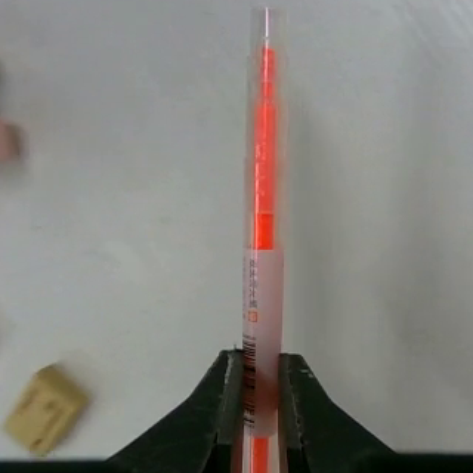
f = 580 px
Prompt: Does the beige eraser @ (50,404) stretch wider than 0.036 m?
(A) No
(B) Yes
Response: (A)

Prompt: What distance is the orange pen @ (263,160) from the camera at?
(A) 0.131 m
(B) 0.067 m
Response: (A)

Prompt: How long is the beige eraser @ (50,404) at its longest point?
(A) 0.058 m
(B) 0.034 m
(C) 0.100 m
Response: (B)

